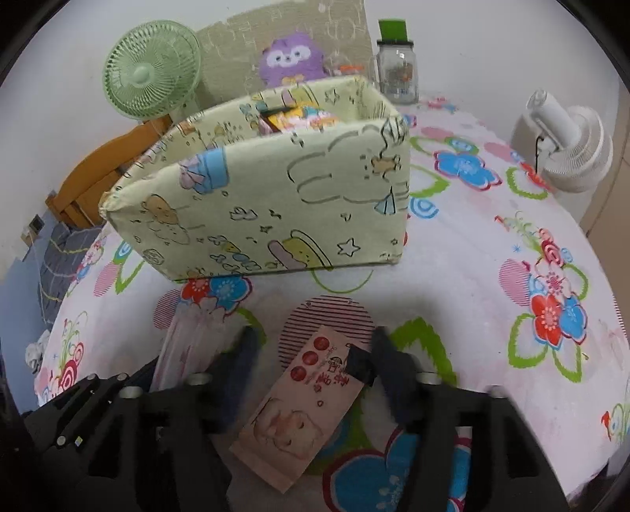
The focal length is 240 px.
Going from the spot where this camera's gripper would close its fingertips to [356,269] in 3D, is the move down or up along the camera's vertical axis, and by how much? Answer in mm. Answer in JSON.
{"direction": "up", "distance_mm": 37}

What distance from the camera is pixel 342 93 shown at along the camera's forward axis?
18.2cm

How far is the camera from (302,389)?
11.3 centimetres

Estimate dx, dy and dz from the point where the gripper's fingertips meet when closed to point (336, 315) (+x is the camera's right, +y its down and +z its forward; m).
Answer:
(0.013, -0.009, 0.016)

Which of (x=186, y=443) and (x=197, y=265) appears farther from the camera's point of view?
(x=197, y=265)

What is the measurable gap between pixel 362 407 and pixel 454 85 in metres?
0.702

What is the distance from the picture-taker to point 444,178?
8.05 inches

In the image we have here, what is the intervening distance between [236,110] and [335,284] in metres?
0.197

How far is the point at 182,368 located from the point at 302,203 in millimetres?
117

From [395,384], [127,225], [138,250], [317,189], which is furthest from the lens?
[138,250]

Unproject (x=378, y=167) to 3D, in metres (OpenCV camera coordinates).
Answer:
(0.029, -0.045, 0.097)

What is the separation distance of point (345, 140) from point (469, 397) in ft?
0.357

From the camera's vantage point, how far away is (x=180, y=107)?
38.2 cm

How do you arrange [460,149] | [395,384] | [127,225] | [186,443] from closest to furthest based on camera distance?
[186,443] < [395,384] < [127,225] < [460,149]

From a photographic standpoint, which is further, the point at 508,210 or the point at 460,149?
the point at 460,149

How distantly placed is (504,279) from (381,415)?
0.404 feet

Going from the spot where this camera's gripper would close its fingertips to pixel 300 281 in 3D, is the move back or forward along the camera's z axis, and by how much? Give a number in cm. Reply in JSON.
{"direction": "forward", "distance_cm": 3.7}

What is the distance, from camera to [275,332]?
5.76 inches

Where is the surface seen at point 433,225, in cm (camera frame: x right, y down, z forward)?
(9.5, -3.5, 17.2)

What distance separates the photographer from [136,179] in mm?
145

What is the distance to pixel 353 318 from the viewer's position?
0.465 feet

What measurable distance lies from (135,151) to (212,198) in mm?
740

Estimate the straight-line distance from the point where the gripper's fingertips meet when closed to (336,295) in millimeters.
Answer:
34

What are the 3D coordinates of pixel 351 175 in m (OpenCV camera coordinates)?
(0.017, -0.042, 0.101)

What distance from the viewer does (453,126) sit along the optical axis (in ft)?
0.932

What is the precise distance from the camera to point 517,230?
0.151 metres

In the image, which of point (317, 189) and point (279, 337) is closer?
point (317, 189)
